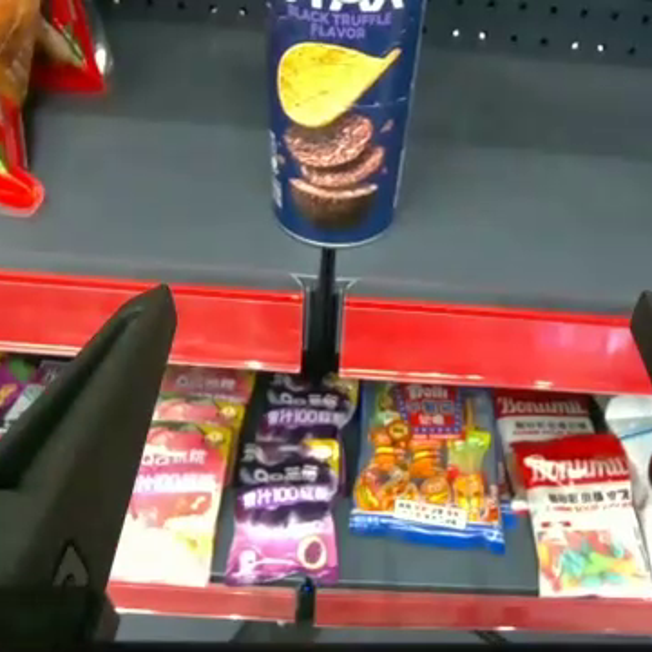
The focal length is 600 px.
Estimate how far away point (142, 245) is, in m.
0.286
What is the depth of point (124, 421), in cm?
10.3
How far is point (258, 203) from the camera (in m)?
0.317
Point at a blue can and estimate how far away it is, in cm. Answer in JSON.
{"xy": [341, 42], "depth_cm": 22.6}
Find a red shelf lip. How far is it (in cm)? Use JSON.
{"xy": [413, 341], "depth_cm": 28.4}
